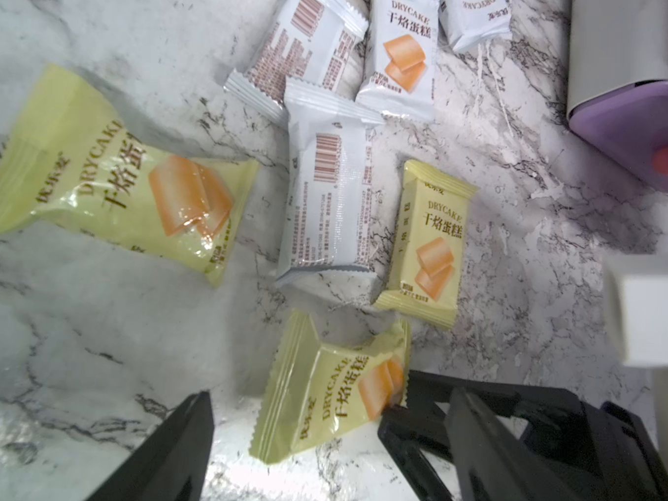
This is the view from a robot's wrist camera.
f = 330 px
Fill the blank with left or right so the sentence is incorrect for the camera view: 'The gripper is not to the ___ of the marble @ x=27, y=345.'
right
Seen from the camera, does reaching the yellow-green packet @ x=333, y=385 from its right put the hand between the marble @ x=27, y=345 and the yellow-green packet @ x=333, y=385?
no
